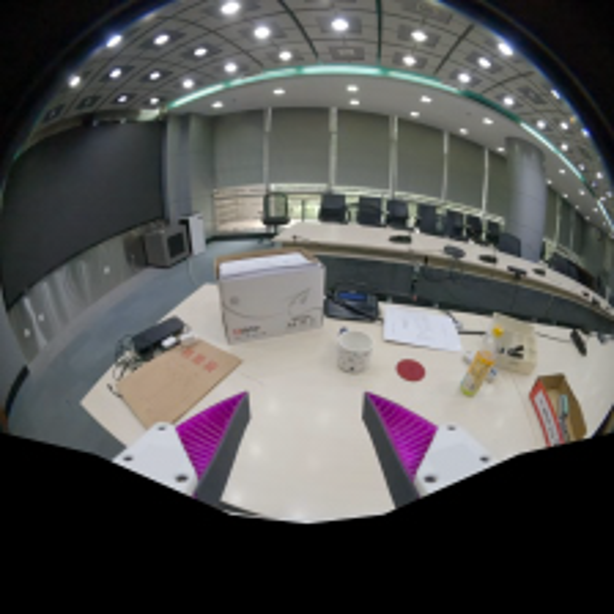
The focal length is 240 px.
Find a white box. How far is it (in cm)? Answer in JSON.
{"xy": [269, 291], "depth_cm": 68.0}
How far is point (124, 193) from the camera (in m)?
2.512
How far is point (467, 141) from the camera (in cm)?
380.1
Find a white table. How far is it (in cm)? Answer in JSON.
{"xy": [302, 412], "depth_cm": 51.2}
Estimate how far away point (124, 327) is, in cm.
204.2
